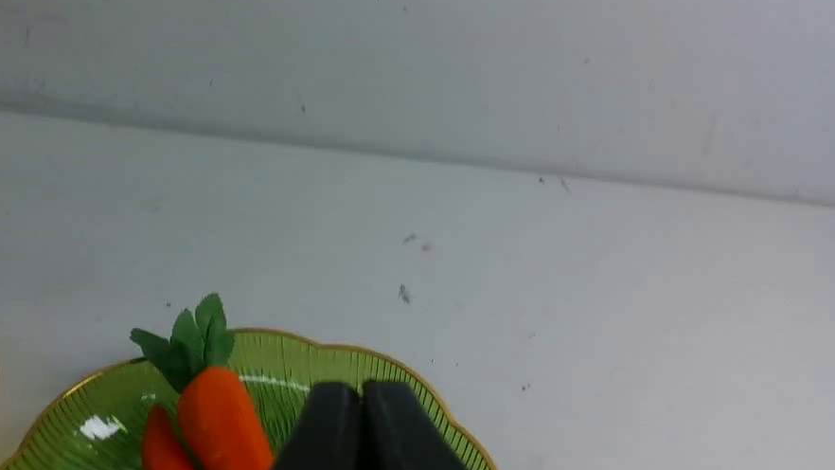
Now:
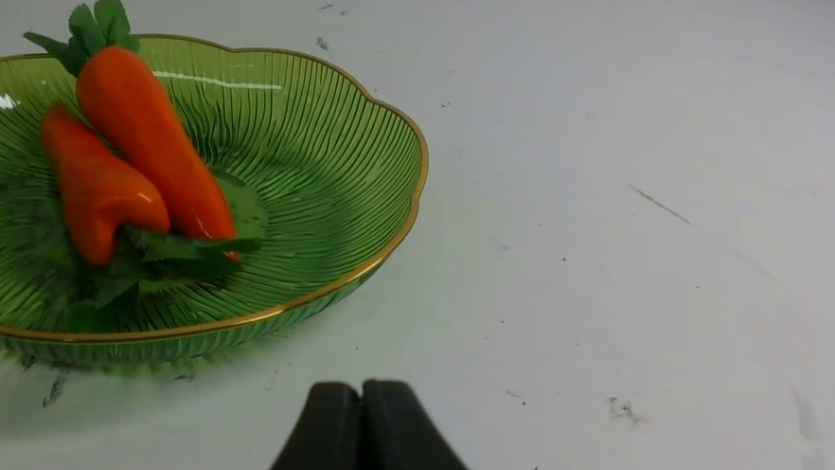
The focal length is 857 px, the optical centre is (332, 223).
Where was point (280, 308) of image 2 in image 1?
out of view
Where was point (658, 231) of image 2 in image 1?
out of view
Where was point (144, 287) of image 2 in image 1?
out of view
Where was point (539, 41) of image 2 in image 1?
[622, 285]
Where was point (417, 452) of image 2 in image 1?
on the gripper
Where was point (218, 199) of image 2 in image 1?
out of view
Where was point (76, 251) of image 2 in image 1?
out of view
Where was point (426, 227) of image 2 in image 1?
out of view
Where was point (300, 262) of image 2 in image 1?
out of view
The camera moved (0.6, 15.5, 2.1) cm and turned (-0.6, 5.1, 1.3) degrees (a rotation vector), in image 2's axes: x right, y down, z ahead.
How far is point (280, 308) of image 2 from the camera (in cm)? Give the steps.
Same point in image 1: out of view, so can't triangulate
Estimated depth ≈ 29.1 cm
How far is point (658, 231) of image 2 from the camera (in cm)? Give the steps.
Same point in image 1: out of view, so can't triangulate
Estimated depth ≈ 41.2 cm
